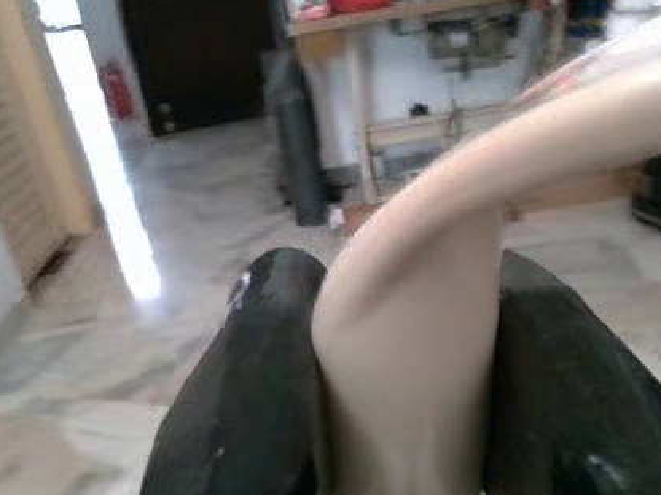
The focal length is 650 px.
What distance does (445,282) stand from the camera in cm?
6.3

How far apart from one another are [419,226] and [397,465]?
0.03 metres

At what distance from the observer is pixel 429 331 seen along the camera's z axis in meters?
0.07

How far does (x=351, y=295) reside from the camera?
0.06 metres

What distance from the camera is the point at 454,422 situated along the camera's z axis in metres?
0.07

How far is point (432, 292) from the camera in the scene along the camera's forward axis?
0.06 metres

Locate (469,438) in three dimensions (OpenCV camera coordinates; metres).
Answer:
(0.017, 0.023, 0.077)

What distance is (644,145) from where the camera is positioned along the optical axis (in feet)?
0.19

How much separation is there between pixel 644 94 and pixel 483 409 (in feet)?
0.12

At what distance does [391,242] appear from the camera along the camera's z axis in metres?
0.06

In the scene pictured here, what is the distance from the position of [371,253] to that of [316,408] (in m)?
0.02

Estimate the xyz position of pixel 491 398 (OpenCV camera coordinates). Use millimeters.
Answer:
(19, 17, 74)

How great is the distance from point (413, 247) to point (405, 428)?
0.074ft

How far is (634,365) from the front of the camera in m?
0.08

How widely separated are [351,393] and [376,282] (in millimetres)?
14

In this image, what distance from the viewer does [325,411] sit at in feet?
0.23

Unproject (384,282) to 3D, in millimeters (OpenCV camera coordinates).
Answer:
(5, 3, 61)
